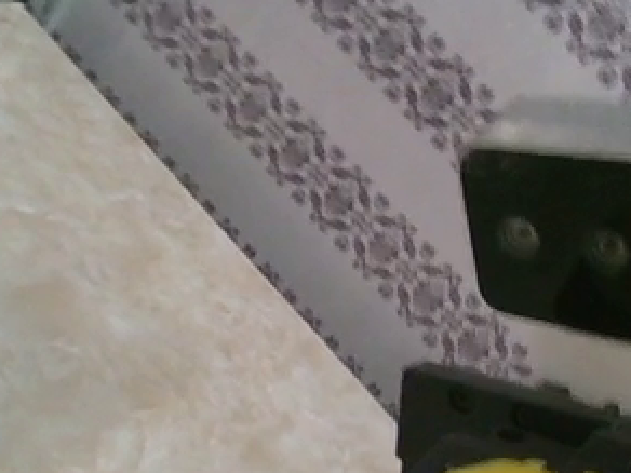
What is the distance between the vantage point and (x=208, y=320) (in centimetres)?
65.5

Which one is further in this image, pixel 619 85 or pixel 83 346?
pixel 619 85

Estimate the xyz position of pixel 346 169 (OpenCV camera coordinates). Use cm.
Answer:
(2.9, -6.0, 77.3)

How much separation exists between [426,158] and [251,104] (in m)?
0.176

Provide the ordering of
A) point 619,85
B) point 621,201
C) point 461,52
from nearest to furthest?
1. point 621,201
2. point 619,85
3. point 461,52

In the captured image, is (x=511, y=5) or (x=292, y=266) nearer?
(x=511, y=5)

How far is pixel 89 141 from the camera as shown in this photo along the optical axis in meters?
0.721

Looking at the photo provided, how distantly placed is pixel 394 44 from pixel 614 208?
60.3cm

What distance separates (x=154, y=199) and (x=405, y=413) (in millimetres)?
546

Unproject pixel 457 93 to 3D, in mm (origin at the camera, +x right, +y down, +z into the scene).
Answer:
(120, -119, 717)

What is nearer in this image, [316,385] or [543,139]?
[543,139]

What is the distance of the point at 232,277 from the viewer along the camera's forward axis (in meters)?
0.716

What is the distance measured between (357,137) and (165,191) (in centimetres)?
17.5

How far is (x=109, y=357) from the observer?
0.558 m

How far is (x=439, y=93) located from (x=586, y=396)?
0.563 m

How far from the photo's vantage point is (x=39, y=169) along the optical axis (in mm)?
650

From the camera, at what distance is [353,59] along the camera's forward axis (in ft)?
2.468

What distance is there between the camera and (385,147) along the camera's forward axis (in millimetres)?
753

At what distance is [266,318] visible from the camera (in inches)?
27.86

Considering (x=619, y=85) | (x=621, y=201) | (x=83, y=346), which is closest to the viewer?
(x=621, y=201)

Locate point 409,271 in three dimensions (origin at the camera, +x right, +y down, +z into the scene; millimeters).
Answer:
(85, 32, 764)

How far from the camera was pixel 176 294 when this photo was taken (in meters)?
0.651

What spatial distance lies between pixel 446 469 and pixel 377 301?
618 millimetres
